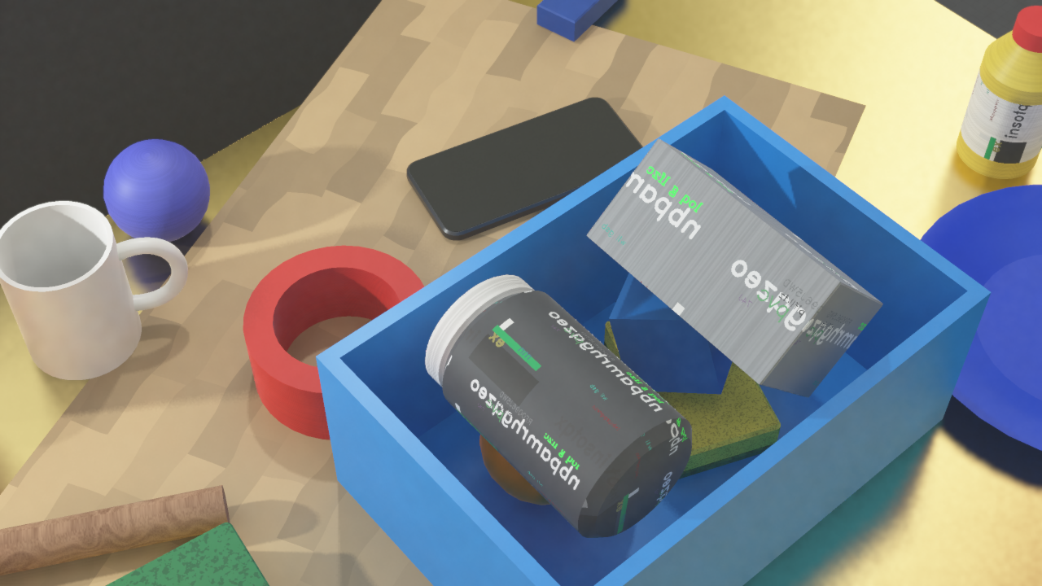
| the phone at <520, 168> camera depth (m) | 1.02 |
| estimated depth of the mug at <84, 308> (m) | 0.87 |
| direct distance the box at <733, 272>–the mug at <84, 308> (m) | 0.38 |
| nearer of the ball at <156, 190> and the box at <733, 272> | box |
| distance the ball at <156, 190> to the phone at <520, 168> (m) | 0.24 |
